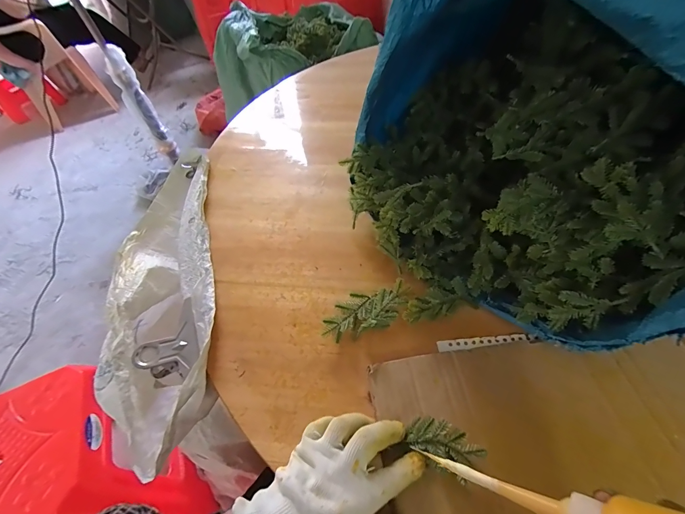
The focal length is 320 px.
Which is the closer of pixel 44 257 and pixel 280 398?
pixel 280 398

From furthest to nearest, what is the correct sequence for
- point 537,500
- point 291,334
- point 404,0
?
point 291,334 > point 404,0 > point 537,500

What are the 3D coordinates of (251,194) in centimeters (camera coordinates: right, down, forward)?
(-15.3, -10.4, 53.1)

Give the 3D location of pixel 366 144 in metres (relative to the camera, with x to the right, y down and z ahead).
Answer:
(0.032, -0.148, 0.418)

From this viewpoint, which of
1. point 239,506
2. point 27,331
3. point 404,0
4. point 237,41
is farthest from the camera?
point 27,331

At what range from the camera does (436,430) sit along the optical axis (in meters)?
0.29

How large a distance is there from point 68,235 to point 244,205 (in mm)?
1578

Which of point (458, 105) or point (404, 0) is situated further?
point (458, 105)

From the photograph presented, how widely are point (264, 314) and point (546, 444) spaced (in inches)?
12.24

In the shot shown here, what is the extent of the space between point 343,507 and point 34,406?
0.74 m

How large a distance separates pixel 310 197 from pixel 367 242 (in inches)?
5.31

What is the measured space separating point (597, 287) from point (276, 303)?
1.108 ft

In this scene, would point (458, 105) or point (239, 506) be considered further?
point (458, 105)

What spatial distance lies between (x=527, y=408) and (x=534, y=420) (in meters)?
0.01

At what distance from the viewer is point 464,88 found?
0.42m

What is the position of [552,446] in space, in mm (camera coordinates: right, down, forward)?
(185, 167, 281)

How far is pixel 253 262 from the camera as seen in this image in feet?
1.45

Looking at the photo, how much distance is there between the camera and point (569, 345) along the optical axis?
30.9 cm

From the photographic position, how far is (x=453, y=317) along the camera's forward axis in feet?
1.20

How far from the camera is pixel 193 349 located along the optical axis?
36.7cm

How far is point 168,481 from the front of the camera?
75.6 cm

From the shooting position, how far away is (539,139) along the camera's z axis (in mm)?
342

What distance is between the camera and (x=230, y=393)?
0.33 m
